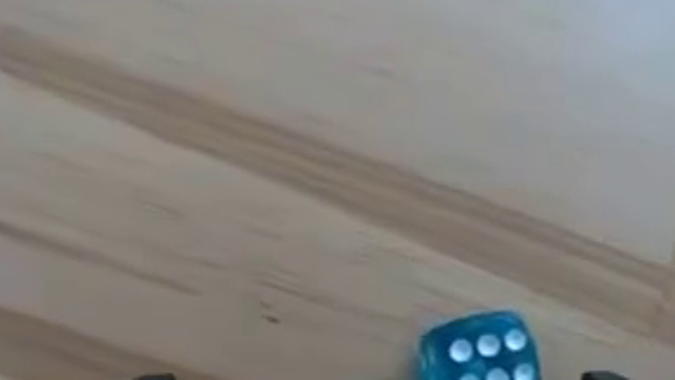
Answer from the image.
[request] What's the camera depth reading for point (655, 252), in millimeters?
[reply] 108
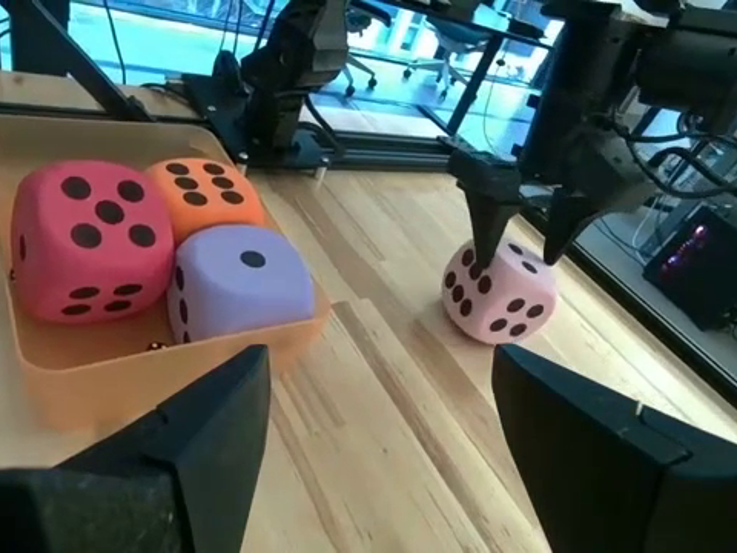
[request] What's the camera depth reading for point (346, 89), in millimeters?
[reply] 3364
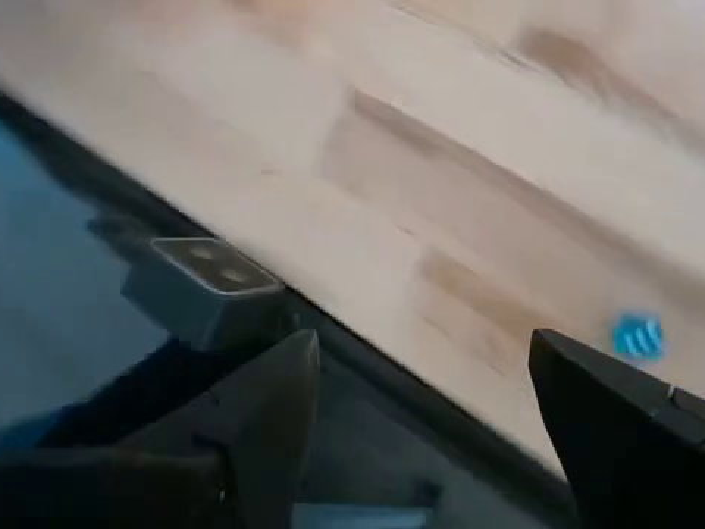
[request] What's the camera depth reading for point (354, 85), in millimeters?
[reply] 221
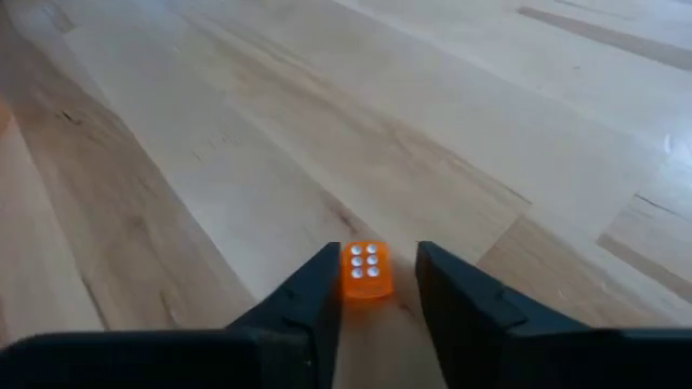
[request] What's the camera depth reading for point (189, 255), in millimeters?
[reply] 127
